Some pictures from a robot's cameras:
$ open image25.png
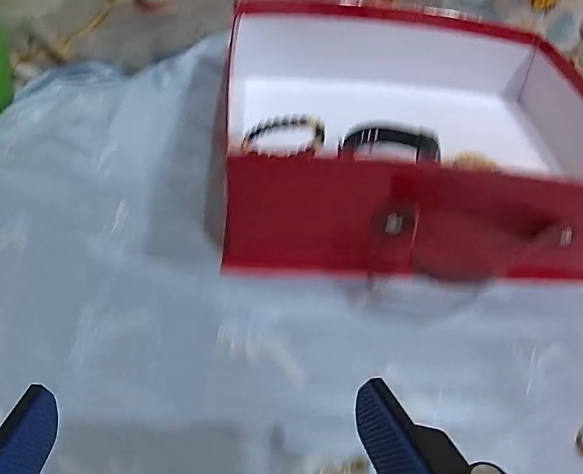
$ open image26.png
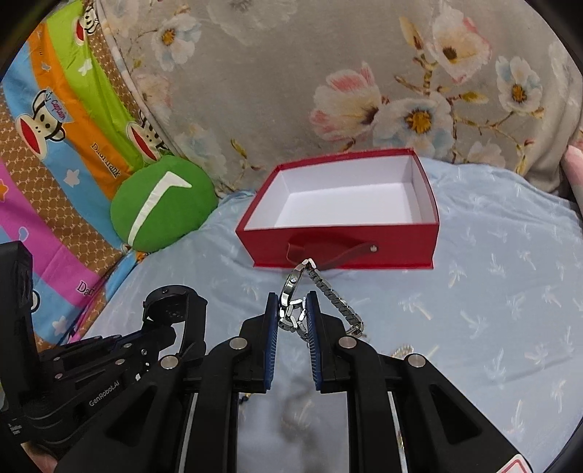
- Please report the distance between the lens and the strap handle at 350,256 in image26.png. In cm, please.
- 32.4 centimeters
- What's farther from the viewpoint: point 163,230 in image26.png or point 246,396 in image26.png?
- point 163,230 in image26.png
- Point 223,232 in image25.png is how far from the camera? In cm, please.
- 30.7 centimeters
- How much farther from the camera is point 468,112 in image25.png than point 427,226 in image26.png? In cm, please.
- 17.5 centimeters
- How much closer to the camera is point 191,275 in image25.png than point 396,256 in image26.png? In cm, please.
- 4.2 centimeters
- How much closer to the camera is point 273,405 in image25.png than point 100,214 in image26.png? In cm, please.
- 30.9 centimeters
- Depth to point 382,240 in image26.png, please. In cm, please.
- 30.2 centimeters
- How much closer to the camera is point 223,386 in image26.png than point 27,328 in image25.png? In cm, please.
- 17.4 centimeters
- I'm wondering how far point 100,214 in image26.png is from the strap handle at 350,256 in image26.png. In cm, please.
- 73.9 centimeters
